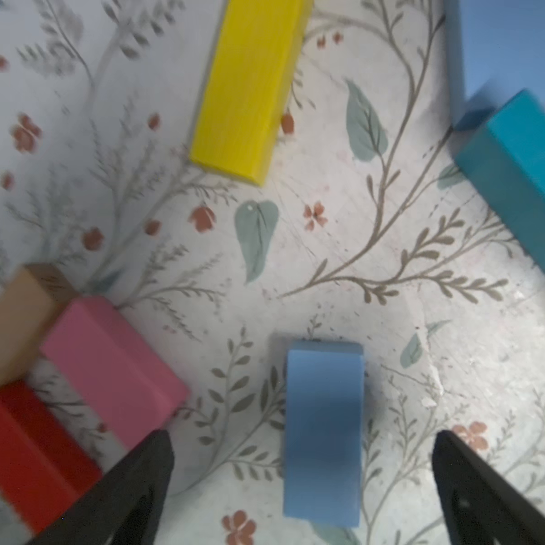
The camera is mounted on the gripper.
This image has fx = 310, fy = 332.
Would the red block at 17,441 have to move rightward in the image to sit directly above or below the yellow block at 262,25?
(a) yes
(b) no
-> a
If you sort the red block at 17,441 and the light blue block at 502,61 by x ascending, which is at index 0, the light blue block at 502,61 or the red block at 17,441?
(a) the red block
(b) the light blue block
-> a
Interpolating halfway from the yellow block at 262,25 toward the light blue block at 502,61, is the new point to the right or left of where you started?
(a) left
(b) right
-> b
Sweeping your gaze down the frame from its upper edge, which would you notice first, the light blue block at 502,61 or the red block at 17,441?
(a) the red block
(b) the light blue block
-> b
